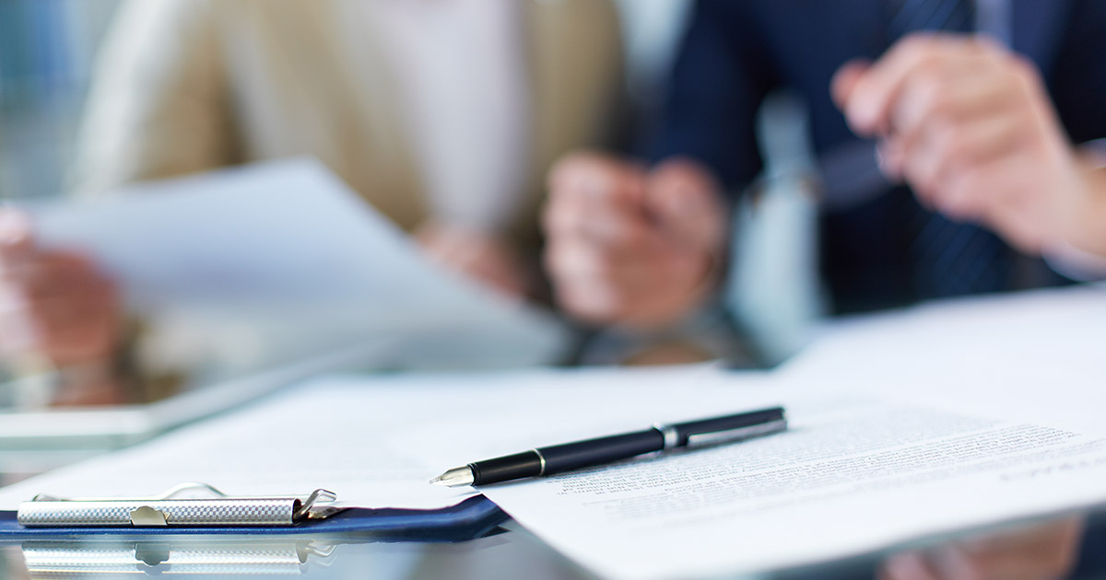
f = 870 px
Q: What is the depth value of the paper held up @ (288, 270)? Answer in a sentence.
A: The paper held up @ (288, 270) sits 0.516 meters from the camera.
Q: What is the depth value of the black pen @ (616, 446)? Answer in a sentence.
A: The black pen @ (616, 446) sits 0.270 meters from the camera.
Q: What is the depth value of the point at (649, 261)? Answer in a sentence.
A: The point at (649, 261) sits 0.634 meters from the camera.
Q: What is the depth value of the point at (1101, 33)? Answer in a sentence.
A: The point at (1101, 33) sits 0.674 meters from the camera.
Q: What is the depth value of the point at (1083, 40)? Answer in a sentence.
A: The point at (1083, 40) sits 0.681 meters from the camera.
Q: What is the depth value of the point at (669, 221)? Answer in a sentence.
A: The point at (669, 221) sits 0.650 meters from the camera.
